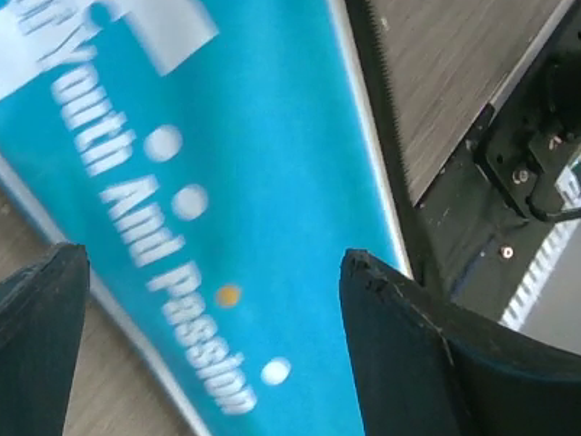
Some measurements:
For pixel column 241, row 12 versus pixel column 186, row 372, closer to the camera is pixel column 241, row 12.
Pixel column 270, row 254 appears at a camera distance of twenty-two centimetres.
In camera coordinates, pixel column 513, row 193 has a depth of forty-one centimetres.
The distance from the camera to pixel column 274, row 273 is twenty-three centimetres.
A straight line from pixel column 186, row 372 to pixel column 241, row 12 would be fifteen centimetres long.
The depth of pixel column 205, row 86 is twenty centimetres.
